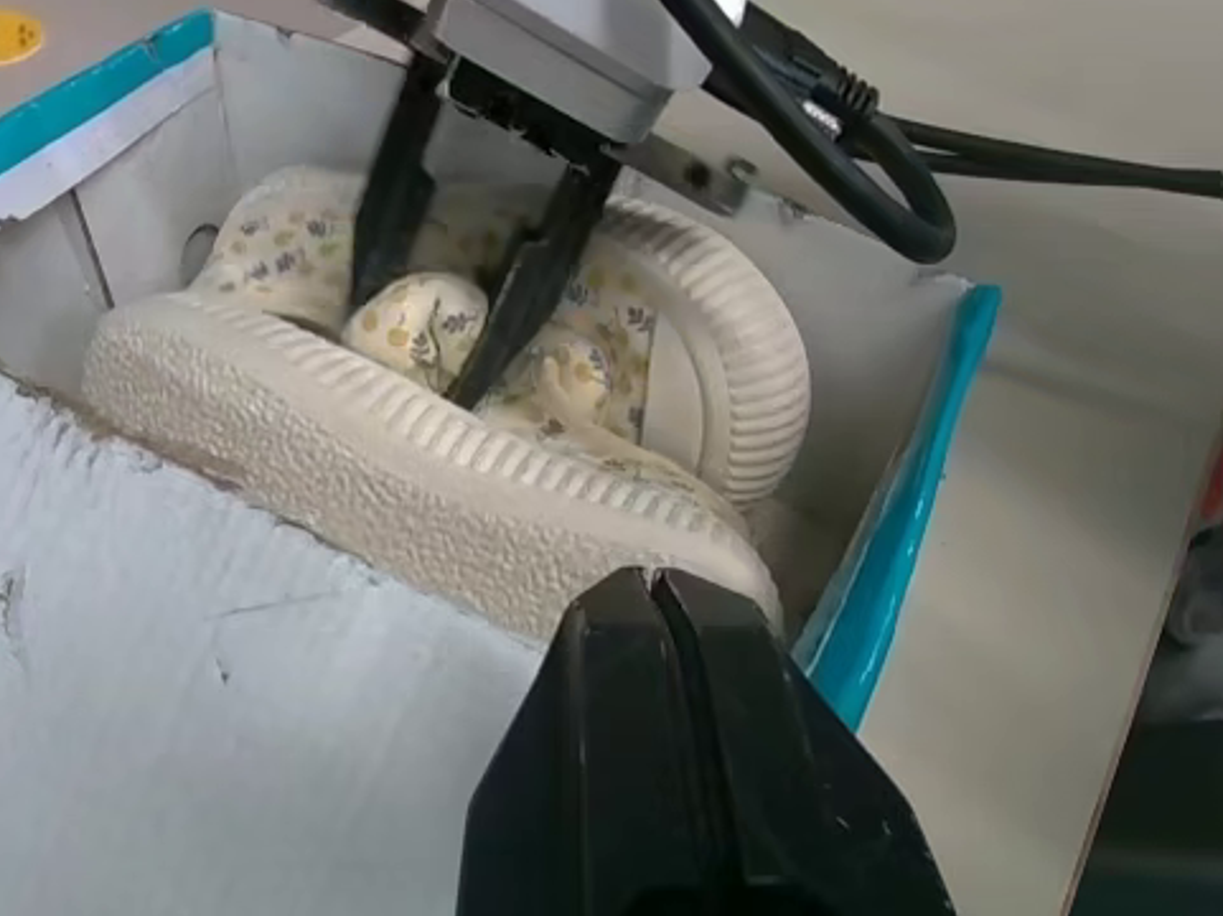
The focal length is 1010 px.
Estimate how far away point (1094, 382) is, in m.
0.328
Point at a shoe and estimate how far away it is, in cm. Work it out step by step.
Location: (652, 410)
Edges: (88, 371), (799, 439)
Apparent span = sqrt((799 - 88)**2 + (439 - 371)**2) = 714 px
Physical span ~ 15.6 cm
Distance = focal length * physical span / apparent span = 1010 * 15.6 / 714 = 22.1 cm
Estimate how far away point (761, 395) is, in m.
0.226
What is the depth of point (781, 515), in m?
0.273
